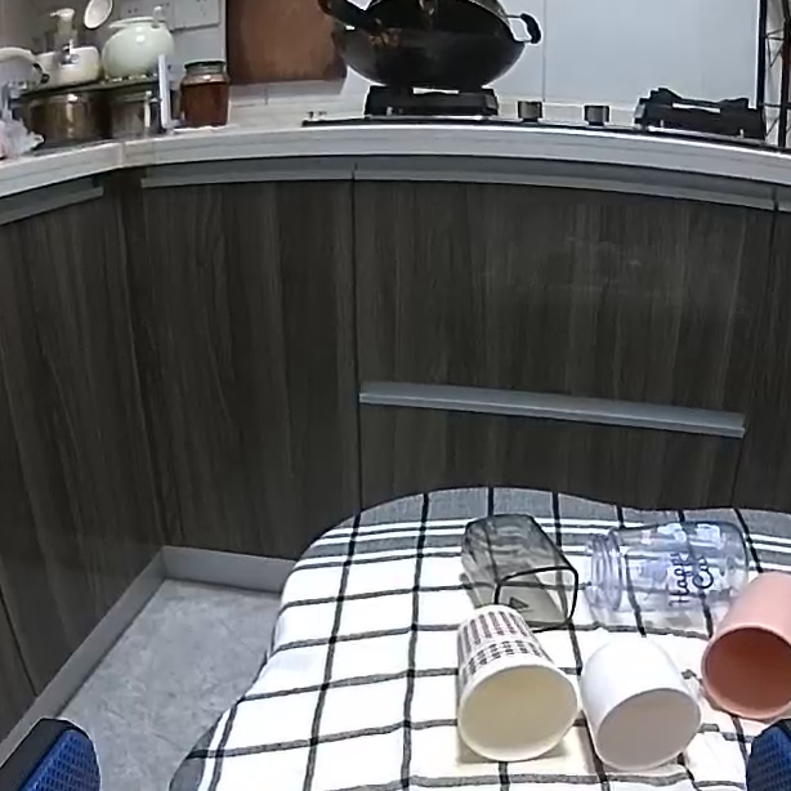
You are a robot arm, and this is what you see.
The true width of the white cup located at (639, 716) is 6.6 centimetres.
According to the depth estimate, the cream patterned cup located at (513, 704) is 46.3 centimetres from the camera.
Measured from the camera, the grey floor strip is 130.0 centimetres away.
